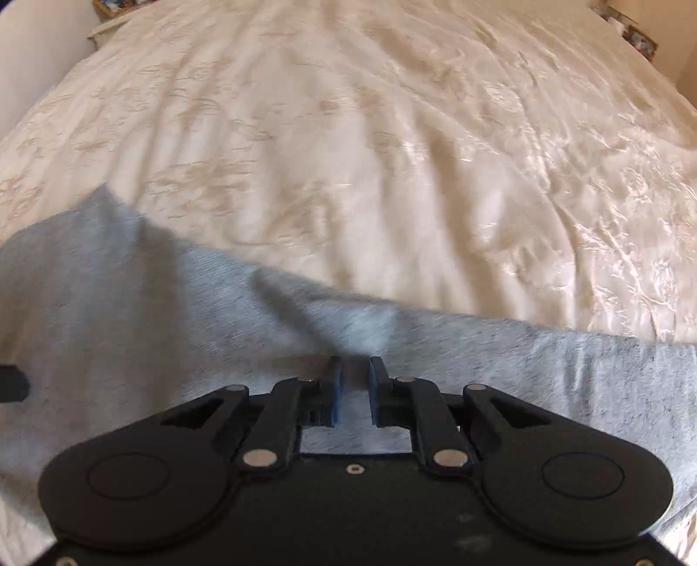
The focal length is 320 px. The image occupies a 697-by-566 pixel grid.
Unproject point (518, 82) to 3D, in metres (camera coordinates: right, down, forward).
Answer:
(0.180, -0.233, 0.277)

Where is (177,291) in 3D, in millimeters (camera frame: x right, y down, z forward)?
(-99, 1, 157)

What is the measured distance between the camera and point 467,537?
0.121ft

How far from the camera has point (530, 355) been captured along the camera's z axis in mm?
152

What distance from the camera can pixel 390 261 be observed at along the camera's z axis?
174mm

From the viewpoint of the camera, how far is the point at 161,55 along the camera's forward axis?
0.303 metres

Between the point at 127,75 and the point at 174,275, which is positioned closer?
the point at 174,275

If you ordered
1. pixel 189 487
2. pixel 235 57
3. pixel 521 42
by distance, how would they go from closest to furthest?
pixel 189 487 → pixel 235 57 → pixel 521 42

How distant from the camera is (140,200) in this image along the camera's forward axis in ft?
0.621

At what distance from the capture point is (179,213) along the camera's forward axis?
0.186 metres

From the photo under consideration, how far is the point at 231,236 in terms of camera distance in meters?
0.181

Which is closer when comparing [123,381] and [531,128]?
[123,381]

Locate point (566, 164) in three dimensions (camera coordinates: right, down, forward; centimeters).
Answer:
(17.8, -10.7, 22.1)

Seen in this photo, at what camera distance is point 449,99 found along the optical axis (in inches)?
9.56

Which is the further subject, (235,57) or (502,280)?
(235,57)

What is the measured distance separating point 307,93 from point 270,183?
10.6 centimetres

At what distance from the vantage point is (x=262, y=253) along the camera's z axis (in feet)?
0.578

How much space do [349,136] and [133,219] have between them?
165 millimetres

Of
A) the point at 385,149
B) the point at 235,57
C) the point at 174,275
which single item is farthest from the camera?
the point at 235,57

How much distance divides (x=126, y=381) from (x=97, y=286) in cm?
6.8

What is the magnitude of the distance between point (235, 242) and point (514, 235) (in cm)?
16.9

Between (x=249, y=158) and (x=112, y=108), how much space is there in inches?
9.57

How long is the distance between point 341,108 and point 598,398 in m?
0.269
